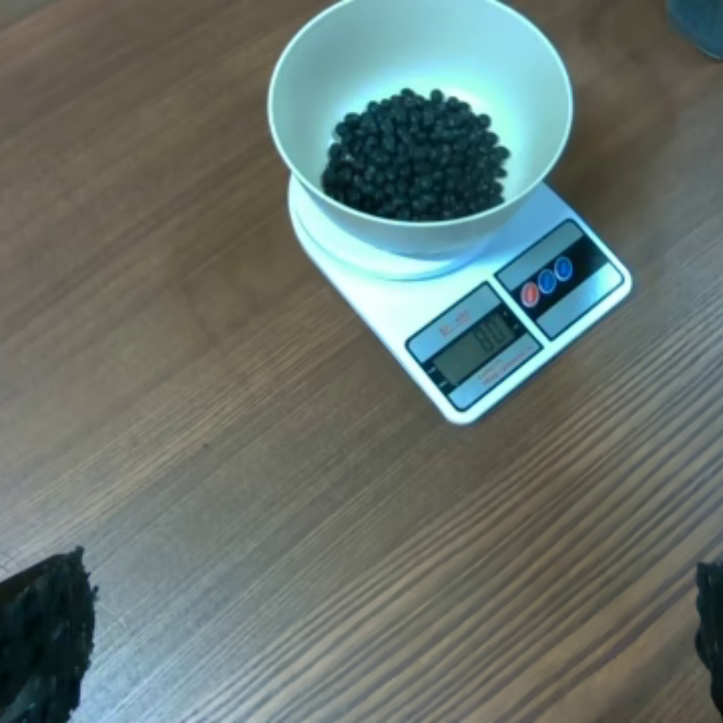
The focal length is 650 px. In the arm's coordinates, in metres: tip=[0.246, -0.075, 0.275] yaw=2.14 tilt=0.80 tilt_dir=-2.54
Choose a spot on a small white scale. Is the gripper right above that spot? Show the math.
Small white scale: pixel (513, 326)
Where the gripper would land: (422, 595)
Offset right in the image ≈ 0.056 m
Offset up in the image ≈ 0.156 m
Image right, in the arm's axes = (cos(yaw), sin(yaw)) = (cos(2.14), sin(2.14)) = (-0.539, 0.842)
Image up, in the arm's axes = (-sin(yaw), cos(yaw)) = (-0.842, -0.539)
Move = offset right * image right + offset up * image up = 0.056 * (-0.539, 0.842) + 0.156 * (-0.842, -0.539) = (-0.162, -0.037) m
Target = tip + move = (0.246, -0.075) + (-0.162, -0.037) = (0.084, -0.112) m
Length of the move = sqrt((-0.162)^2 + (-0.037)^2) = 0.166 m
Lined up (within 0.02 m)? 0.166 >= 0.02, so no
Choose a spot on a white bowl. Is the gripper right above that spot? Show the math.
White bowl: pixel (418, 63)
Where the gripper would land: (422, 595)
Offset right in the image ≈ -0.002 m
Offset up in the image ≈ 0.320 m
Image right, in the arm's axes = (cos(yaw), sin(yaw)) = (cos(2.14), sin(2.14)) = (-0.539, 0.842)
Image up, in the arm's axes = (-sin(yaw), cos(yaw)) = (-0.842, -0.539)
Move = offset right * image right + offset up * image up = -0.002 * (-0.539, 0.842) + 0.320 * (-0.842, -0.539) = (-0.268, -0.174) m
Target = tip + move = (0.246, -0.075) + (-0.268, -0.174) = (-0.022, -0.249) m
Length of the move = sqrt((-0.268)^2 + (-0.174)^2) = 0.320 m
Lined up (within 0.02 m)? 0.320 >= 0.02, so no
